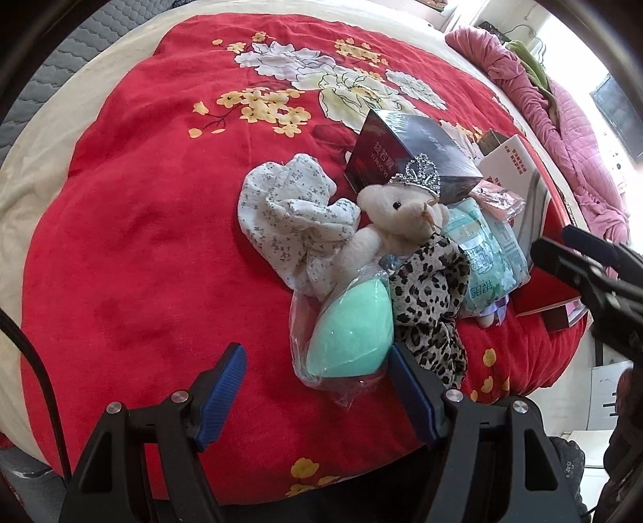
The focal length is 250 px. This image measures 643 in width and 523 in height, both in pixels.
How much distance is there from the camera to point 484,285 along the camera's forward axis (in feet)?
0.45

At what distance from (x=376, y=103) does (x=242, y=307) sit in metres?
0.27

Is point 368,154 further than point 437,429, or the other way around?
point 368,154

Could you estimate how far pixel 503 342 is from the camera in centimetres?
17.8

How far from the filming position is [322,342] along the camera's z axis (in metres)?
0.11

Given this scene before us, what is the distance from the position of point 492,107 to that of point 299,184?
570 mm

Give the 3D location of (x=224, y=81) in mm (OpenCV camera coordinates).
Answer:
(-108, -228, 196)

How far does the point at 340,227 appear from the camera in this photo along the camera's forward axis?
125 mm

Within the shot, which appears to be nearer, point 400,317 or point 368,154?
point 400,317

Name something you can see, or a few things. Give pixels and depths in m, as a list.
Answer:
- green sponge (350,330): 0.108 m

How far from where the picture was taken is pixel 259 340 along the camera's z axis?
0.451 ft

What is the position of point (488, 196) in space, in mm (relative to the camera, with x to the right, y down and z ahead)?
(137, -69, 157)

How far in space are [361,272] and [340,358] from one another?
0.04m

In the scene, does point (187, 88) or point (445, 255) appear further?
point (187, 88)

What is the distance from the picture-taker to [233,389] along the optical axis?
95mm

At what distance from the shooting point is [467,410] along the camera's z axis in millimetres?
63

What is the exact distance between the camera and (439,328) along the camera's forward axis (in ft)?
0.42

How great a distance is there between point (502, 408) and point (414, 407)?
1.41 inches
